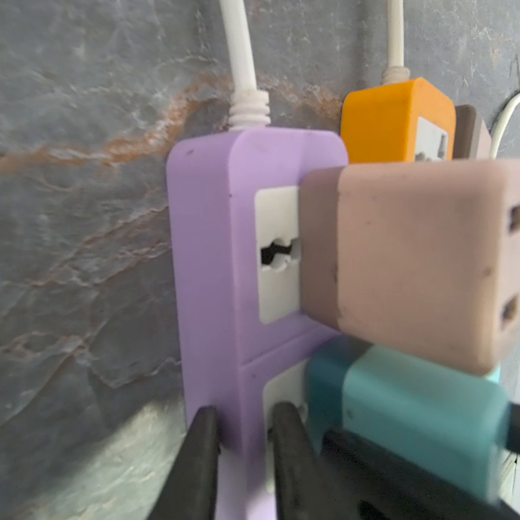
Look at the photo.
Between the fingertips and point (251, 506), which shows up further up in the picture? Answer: the fingertips
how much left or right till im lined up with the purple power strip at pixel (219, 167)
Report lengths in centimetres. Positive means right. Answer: -0.3
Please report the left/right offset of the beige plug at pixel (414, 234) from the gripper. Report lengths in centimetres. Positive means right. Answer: 3.8
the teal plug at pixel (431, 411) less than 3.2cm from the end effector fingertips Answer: no
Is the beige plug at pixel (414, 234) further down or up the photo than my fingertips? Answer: up
